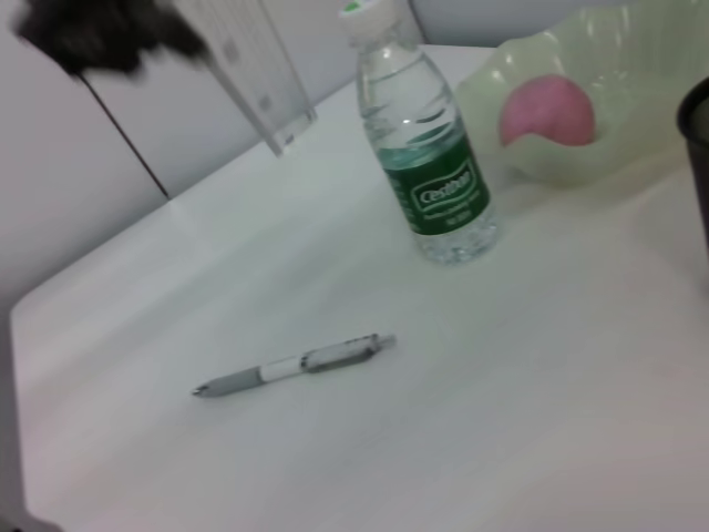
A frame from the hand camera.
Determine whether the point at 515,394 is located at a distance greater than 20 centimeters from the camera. yes
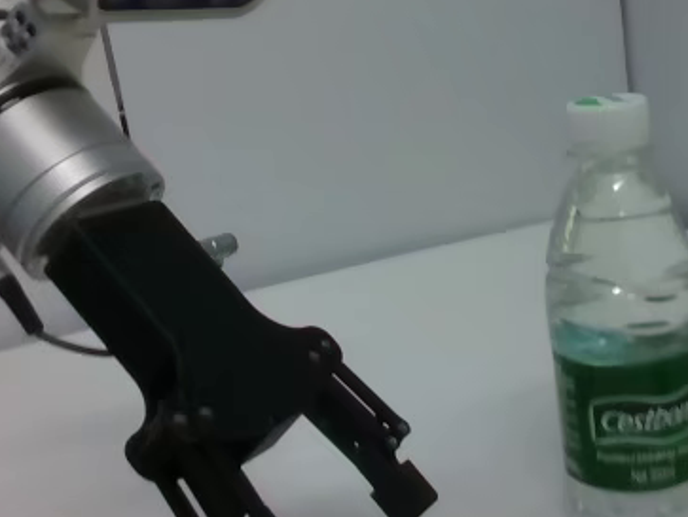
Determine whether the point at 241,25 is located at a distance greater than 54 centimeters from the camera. yes
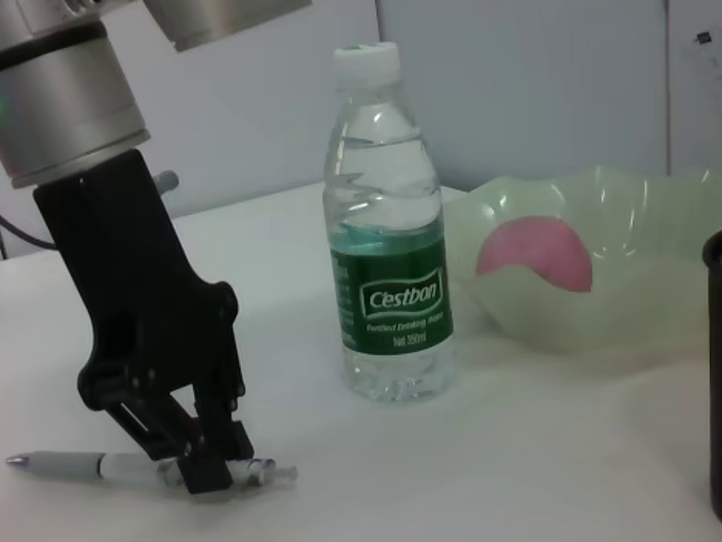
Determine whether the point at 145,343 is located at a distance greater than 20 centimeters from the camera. yes
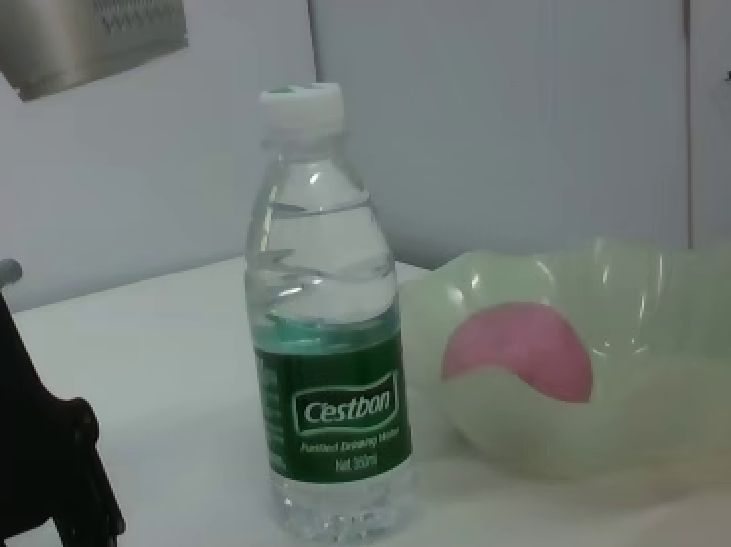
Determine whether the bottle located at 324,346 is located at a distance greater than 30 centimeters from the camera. yes
